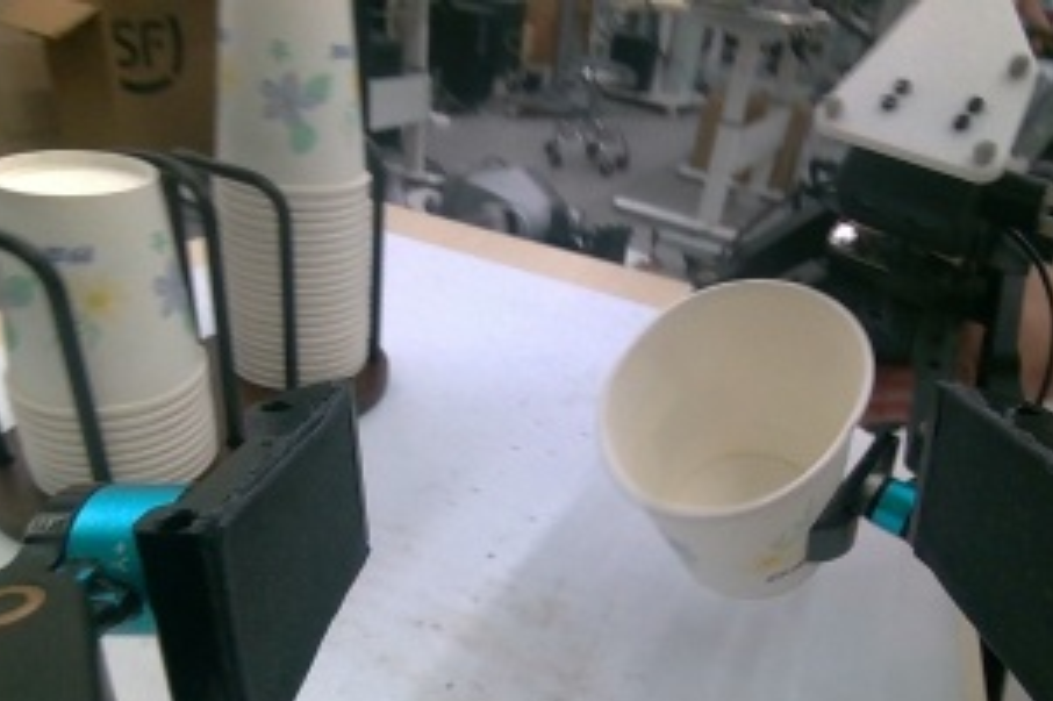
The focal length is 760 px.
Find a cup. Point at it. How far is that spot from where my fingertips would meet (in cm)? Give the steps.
Where the fingertips would meet: at (636, 468), depth ~ 11.4 cm
Cup: at (744, 374), depth ~ 22.4 cm
Ahead = object depth - fingertip depth = 22.4 - 11.4 = 11.0 cm
Right of the fingertips ~ 4.1 cm
Down from the fingertips ~ -2.0 cm
Straight-line distance = sqrt(ahead**2 + right**2 + down**2) = sqrt(11.0**2 + 4.1**2 + (-2.0)**2) = 11.9 cm
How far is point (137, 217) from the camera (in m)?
0.27
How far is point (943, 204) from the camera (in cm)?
21.6
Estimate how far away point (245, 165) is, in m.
0.34
